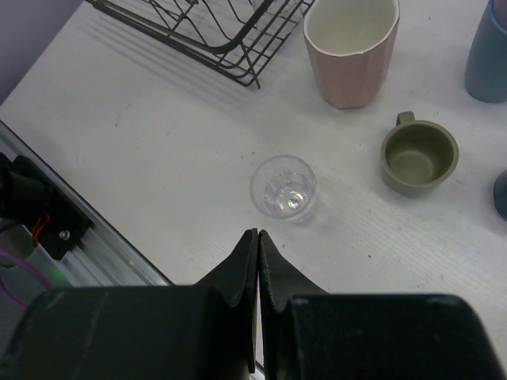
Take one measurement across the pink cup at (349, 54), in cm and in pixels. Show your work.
True size ≈ 7.6 cm
Edge pixels: (309, 54), (391, 54)
Apparent size = 391 - 309 = 82 px
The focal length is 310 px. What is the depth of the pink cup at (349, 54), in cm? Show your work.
Distance = focal length × true size / apparent size = 310 × 7.6 / 82 = 28.7 cm
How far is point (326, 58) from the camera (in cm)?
27.5
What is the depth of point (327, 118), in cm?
37.3
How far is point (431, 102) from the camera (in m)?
0.344
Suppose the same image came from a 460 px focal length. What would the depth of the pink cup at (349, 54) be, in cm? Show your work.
Distance = focal length × true size / apparent size = 460 × 7.6 / 82 = 42.6 cm
